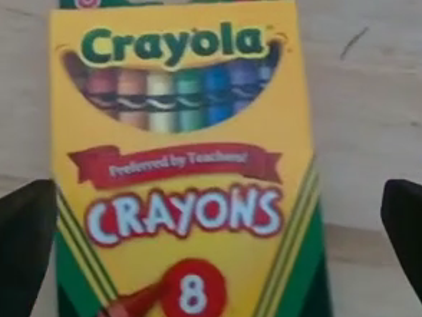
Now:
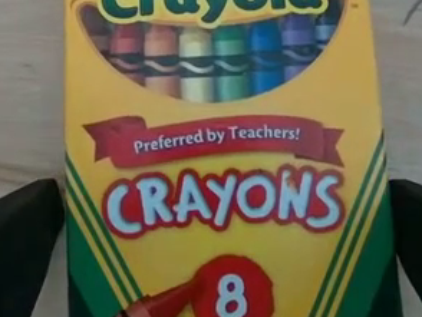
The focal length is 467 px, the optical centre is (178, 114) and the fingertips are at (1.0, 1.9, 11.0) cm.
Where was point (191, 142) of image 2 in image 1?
[158, 166]
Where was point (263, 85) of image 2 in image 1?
[215, 117]
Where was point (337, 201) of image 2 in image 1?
[277, 211]
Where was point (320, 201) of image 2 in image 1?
[264, 212]
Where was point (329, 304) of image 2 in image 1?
[272, 296]
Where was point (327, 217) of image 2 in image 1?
[270, 225]
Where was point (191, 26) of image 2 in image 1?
[156, 69]
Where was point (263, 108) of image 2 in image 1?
[216, 137]
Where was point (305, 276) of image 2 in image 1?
[252, 274]
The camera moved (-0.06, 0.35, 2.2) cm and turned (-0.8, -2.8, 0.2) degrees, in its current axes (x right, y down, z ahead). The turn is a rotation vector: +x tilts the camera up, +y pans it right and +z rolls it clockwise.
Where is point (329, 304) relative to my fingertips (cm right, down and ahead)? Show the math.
Same point in image 1: (272, 296)
Lens distortion: small
Corrected for the turn = (272, 296) rotated by (0.8, 2.8, -0.2) degrees = (296, 290)
Disparity in x = 296 - 329 = -33 px
Pixels from centre = 296 - 178 = 118 px
Depth = (focal length * move right - pixels from centre * move ahead) / disparity = (467 * (-0.06) - 118 * 2.2) / (-33) = (-28.02 - 259.6) / (-33) = -287.62 / (-33) = 8.7 cm
Right of the camera = (x - centre x) * depth / focal length = (329 - 178) * 8.7 / 467 = 2.8 cm
Down from the camera = (y - centre y) * depth / focal length = (304 - 114) * 8.7 / 467 = 3.5 cm
From the fingertips = (right, down, depth) - fingertips = (2.8, 3.5, 8.7) - (1.0, 1.9, 11.0) = (1.8, 1.6, -2.3) cm
Is that point where the fingertips would close? maybe
